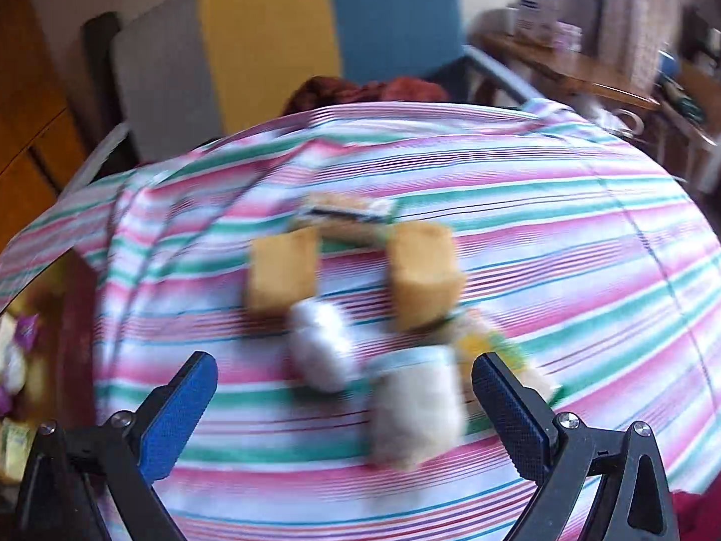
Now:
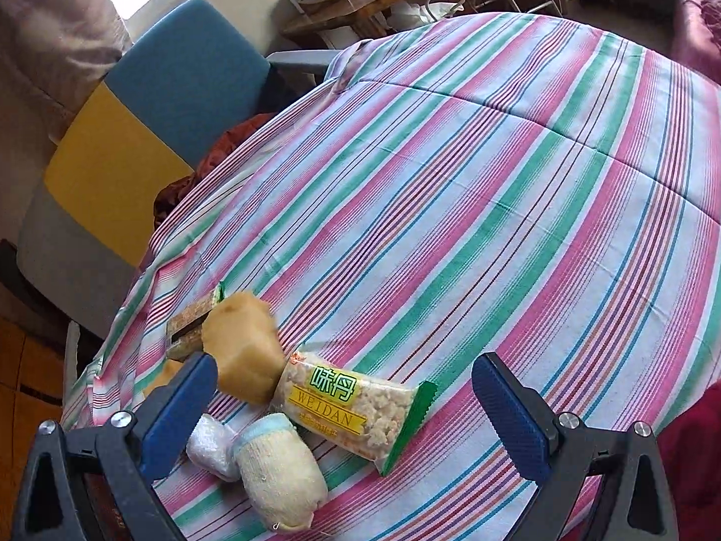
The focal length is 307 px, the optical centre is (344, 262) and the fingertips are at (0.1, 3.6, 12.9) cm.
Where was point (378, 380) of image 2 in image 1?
[536, 366]
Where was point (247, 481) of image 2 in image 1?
[402, 401]
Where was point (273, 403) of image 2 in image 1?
[433, 338]
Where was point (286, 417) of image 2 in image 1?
[454, 356]
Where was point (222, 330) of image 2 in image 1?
[418, 245]
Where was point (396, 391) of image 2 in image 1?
[547, 380]
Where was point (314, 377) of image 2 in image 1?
[492, 337]
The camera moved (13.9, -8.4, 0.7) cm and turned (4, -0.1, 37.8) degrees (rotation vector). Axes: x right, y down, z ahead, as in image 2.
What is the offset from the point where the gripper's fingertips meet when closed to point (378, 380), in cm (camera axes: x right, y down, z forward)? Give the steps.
Same point in image 1: (536, 366)
Lens distortion: too large to triangulate
Depth ~ 17.0 cm
Right of the camera ~ 2.0 cm
Down from the camera ~ 6.9 cm
From the fingertips = (right, down, depth) - fingertips = (2.0, 6.9, 17.0) - (0.1, 3.6, 12.9) = (1.9, 3.3, 4.1) cm
Between the fingers? no
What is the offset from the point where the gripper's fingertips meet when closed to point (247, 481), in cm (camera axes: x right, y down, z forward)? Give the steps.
Same point in image 1: (402, 401)
Lens distortion: too large to triangulate
Depth ~ 15.0 cm
Right of the camera ~ -6.1 cm
Down from the camera ~ 13.8 cm
From the fingertips = (right, down, depth) - fingertips = (-6.1, 13.8, 15.0) - (0.1, 3.6, 12.9) = (-6.2, 10.2, 2.1) cm
Between the fingers? no
